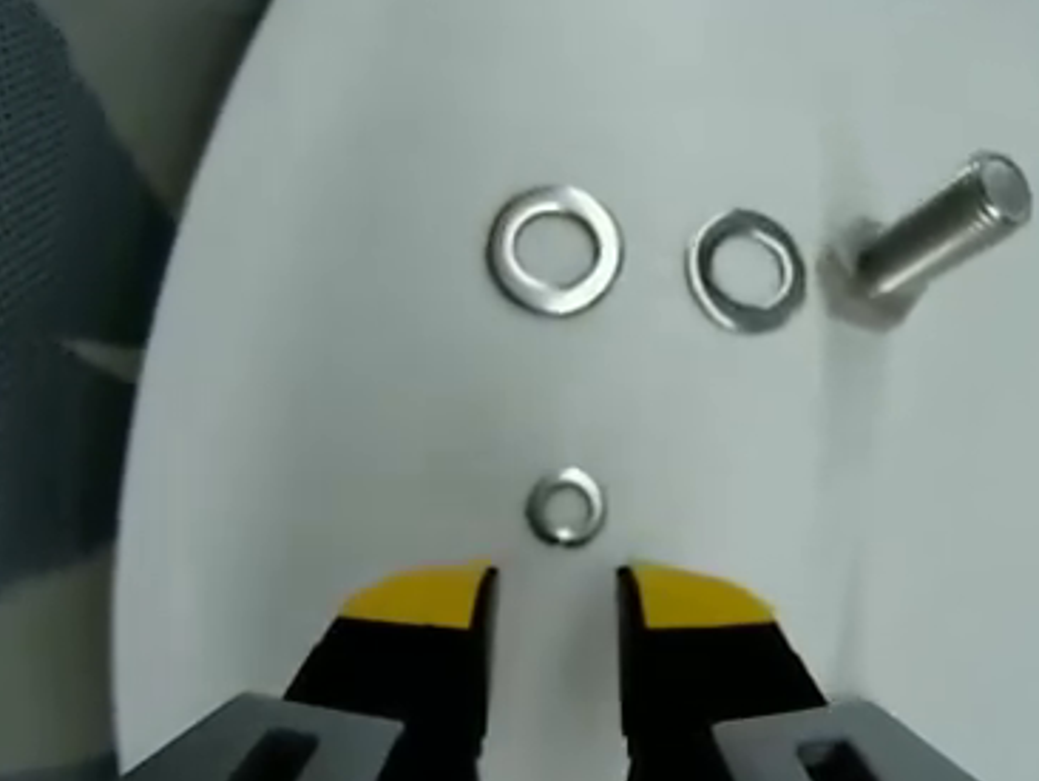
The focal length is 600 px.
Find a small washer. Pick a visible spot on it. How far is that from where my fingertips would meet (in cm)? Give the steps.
Where the fingertips would meet: pixel (556, 578), depth ≈ 12.5 cm
Small washer: pixel (730, 313), depth ≈ 15.4 cm
Ahead = object depth - fingertip depth = 15.4 - 12.5 = 2.9 cm
Right of the fingertips ≈ 4.7 cm
Down from the fingertips ≈ -5.9 cm
Total distance = sqrt(ahead^2 + right^2 + down^2) = sqrt(2.9^2 + 4.7^2 + (-5.9)^2) = 8.1 cm
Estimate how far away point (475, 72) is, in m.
0.175
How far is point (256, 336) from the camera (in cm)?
14.9
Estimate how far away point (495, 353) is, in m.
0.150
